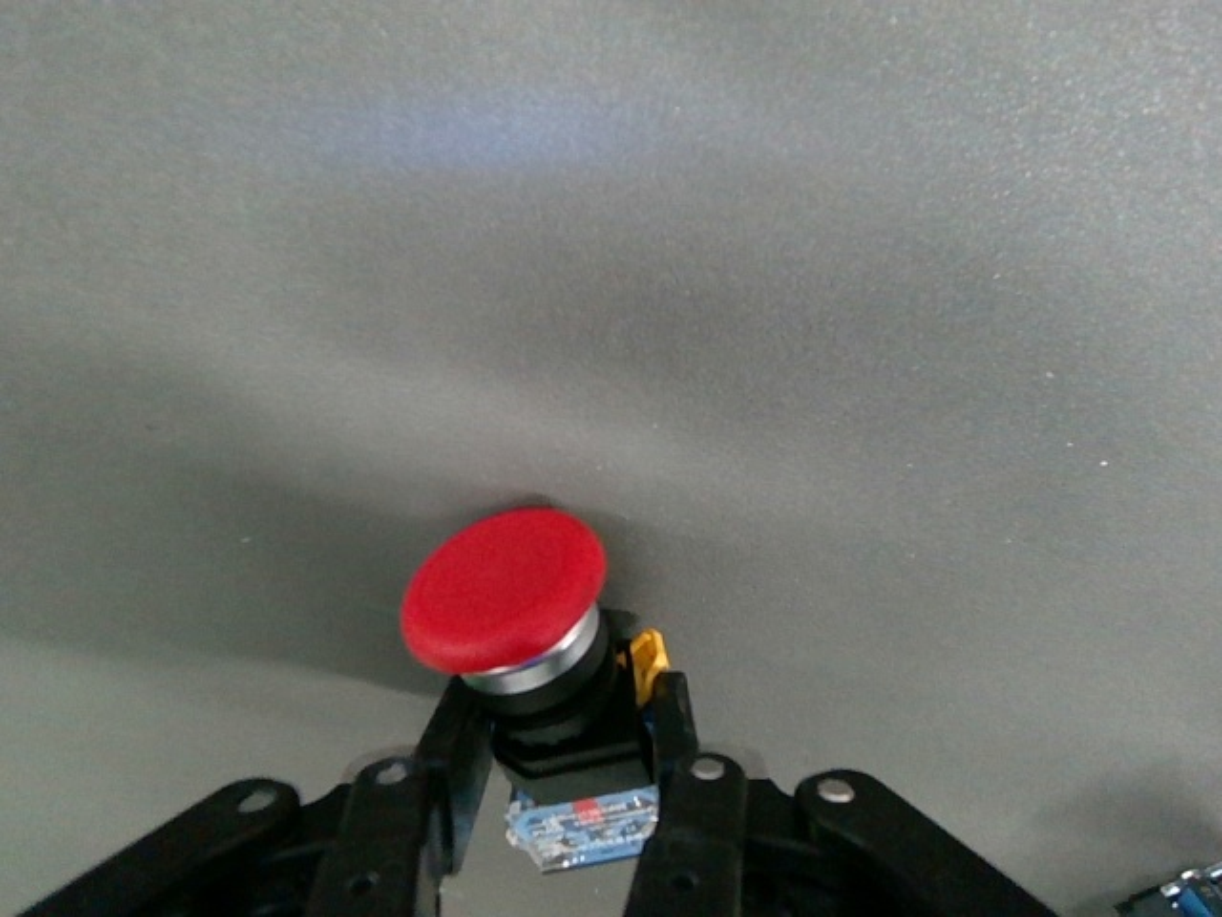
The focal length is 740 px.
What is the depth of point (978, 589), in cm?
15.8
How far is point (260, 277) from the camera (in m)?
0.12
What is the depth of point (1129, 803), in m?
0.19
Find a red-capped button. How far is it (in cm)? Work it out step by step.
Location: (506, 587)
Opposite edges: (429, 663), (574, 519)
Size in pixels = sqrt((574 - 429)^2 + (663 - 519)^2) = 204 px
Physical size ≈ 3.6 cm
Depth = focal length * physical size / size in pixels = 740 * 3.6 / 204 = 13.1 cm
